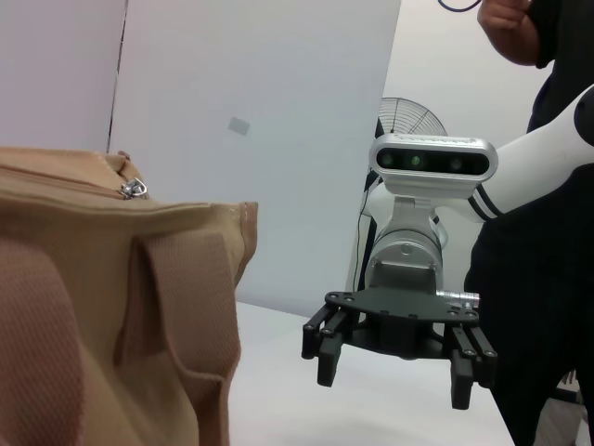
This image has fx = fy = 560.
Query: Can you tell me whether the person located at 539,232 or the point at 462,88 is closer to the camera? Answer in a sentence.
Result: The person located at 539,232 is nearer the lens.
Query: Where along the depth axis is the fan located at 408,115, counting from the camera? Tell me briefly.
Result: Estimated at 217.1 cm.
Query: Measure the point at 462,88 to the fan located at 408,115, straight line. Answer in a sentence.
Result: That's roughly 23.1 cm.
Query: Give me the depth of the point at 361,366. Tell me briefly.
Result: Depth: 77.1 cm.
